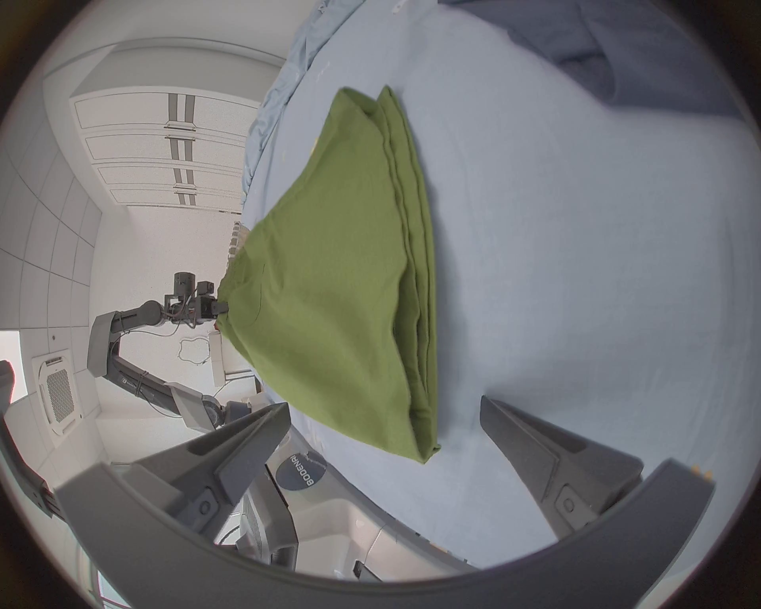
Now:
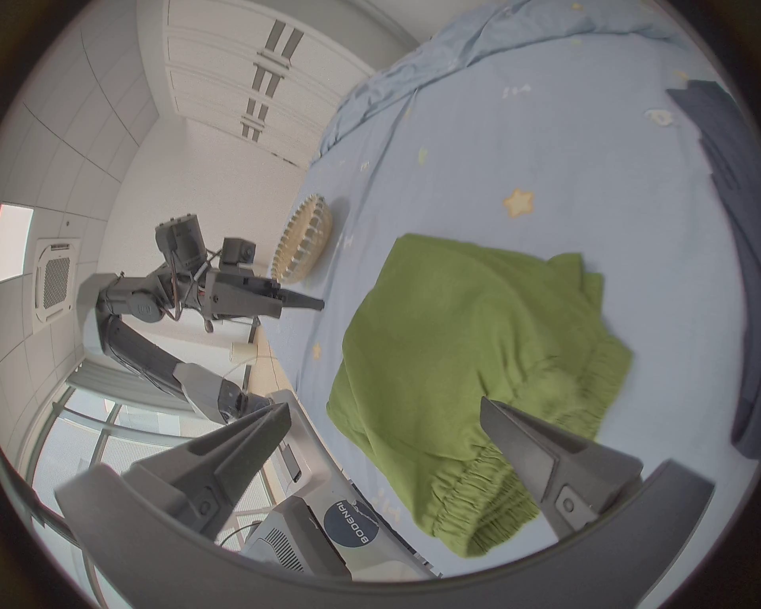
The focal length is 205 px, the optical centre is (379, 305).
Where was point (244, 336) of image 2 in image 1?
[250, 389]
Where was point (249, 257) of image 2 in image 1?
moved
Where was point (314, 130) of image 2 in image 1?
[239, 175]
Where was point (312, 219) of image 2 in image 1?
[231, 240]
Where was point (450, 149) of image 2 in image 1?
[293, 141]
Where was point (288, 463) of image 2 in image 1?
hidden
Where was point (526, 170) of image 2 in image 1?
[320, 123]
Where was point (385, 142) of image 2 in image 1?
[270, 159]
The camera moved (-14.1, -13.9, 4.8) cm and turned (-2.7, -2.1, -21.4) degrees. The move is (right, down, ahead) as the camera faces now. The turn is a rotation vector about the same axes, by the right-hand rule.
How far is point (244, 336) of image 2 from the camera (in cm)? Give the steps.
Same point in image 1: (250, 389)
Lens distortion: too large to triangulate
Depth by eye ≈ 335.7 cm
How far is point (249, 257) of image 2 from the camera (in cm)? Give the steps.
Same point in image 1: it moved, so can't triangulate
Depth by eye ≈ 22.4 cm
